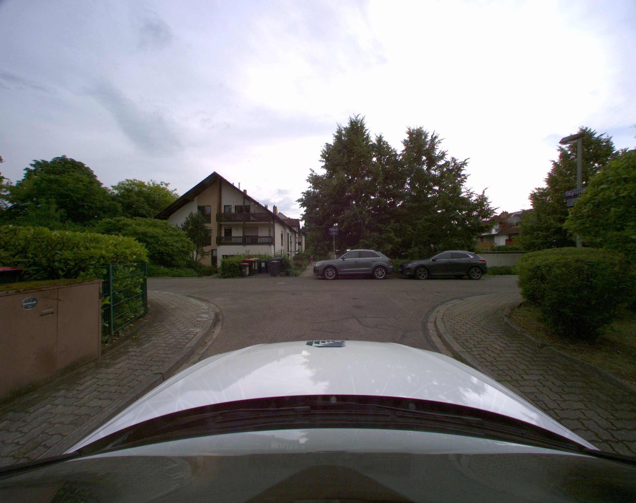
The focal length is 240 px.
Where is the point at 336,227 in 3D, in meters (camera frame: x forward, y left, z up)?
(16.64, -0.99, 1.55)

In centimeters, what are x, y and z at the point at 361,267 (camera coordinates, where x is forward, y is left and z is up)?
(1248, -206, -91)

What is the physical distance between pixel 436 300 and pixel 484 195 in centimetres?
1323

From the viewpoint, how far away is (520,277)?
13.7 feet

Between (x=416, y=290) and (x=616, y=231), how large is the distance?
6301 mm

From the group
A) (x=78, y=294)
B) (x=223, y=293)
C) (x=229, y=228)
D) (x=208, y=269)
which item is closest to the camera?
(x=78, y=294)

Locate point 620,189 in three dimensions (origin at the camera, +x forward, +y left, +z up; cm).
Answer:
(237, -297, 59)

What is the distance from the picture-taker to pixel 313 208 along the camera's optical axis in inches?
720

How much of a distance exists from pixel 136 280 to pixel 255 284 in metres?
6.73

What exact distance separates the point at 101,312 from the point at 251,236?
91.2 ft

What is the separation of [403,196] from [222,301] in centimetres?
1385

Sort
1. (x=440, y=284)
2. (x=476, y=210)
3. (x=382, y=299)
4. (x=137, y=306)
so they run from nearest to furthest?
(x=137, y=306) < (x=382, y=299) < (x=440, y=284) < (x=476, y=210)

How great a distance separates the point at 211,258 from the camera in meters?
30.2

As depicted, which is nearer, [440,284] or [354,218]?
[440,284]

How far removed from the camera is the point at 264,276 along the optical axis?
14817 millimetres

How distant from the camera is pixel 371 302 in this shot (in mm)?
6947

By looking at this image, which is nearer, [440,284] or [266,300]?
[266,300]

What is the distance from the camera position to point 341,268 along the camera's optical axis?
1243 centimetres

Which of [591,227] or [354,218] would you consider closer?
[591,227]

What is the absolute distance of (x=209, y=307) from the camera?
21.0ft

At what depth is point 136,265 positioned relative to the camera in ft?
14.8

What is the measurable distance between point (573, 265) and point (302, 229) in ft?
232

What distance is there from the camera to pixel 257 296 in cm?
828
